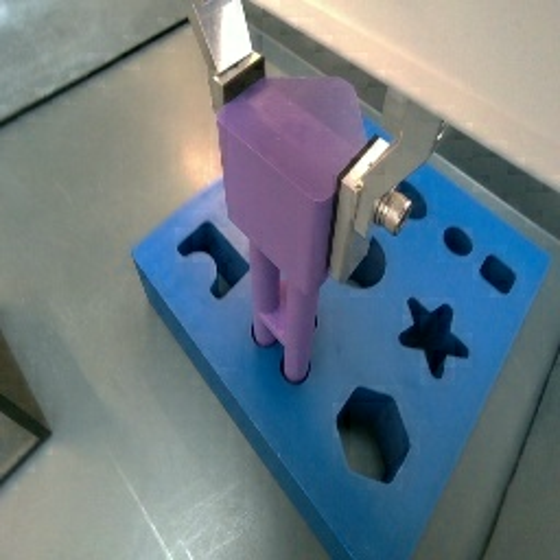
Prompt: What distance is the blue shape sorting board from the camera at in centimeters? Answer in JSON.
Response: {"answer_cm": 23.6}

